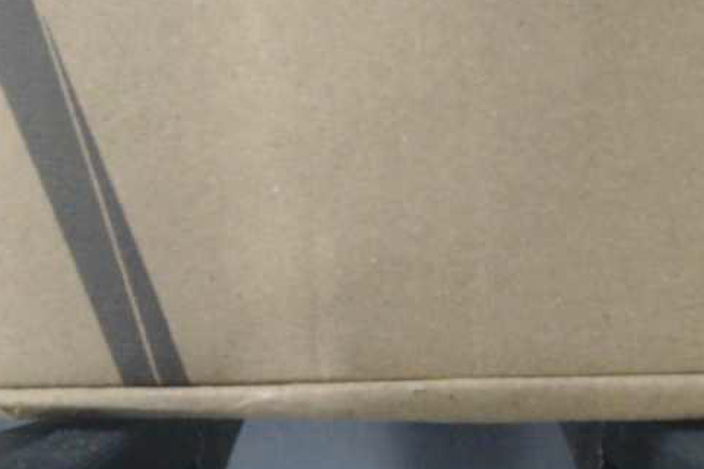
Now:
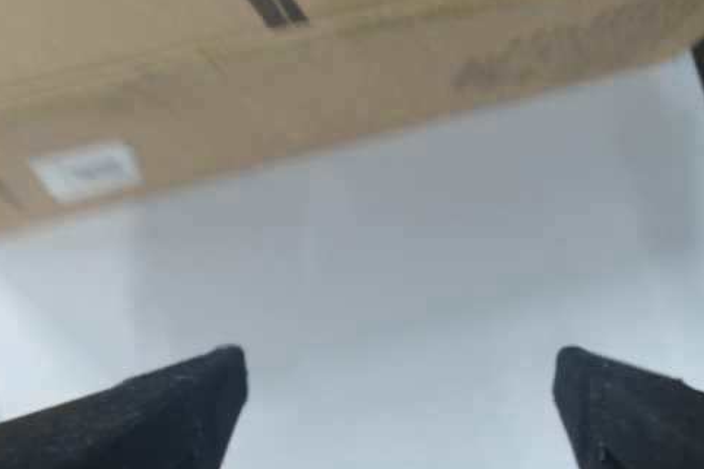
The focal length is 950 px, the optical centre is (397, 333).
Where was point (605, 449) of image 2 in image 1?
on the gripper
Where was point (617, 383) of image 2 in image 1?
on the gripper
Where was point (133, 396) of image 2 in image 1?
on the gripper
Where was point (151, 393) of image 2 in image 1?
on the gripper
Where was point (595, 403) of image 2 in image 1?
on the gripper
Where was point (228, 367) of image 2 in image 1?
on the gripper
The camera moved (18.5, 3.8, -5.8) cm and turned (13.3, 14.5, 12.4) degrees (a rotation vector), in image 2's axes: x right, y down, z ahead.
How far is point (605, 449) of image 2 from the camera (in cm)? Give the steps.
In image 1: it moves with the camera, so can't triangulate
Depth by eye ≈ 13.1 cm
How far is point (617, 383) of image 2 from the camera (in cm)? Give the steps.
In image 1: it moves with the camera, so can't triangulate
Depth by eye ≈ 12.7 cm
